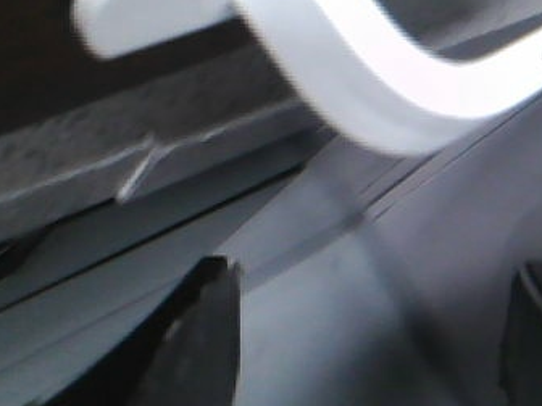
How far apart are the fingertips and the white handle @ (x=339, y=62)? 4.2 centimeters.
